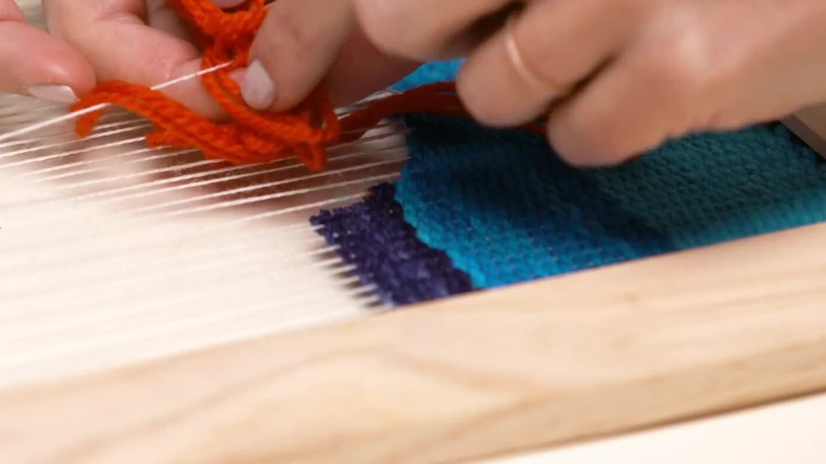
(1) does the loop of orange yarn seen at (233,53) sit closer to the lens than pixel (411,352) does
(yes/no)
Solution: No
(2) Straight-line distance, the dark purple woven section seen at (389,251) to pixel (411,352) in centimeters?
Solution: 4 centimeters
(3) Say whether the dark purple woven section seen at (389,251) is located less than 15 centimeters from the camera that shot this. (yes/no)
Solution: No
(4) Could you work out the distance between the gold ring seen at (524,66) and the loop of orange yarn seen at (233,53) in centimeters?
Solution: 9 centimeters
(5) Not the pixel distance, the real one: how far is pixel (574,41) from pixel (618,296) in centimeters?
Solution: 5 centimeters
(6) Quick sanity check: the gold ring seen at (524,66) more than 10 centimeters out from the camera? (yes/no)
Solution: Yes
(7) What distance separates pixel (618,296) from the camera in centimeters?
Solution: 29 centimeters
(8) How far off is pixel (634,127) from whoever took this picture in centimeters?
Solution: 29 centimeters
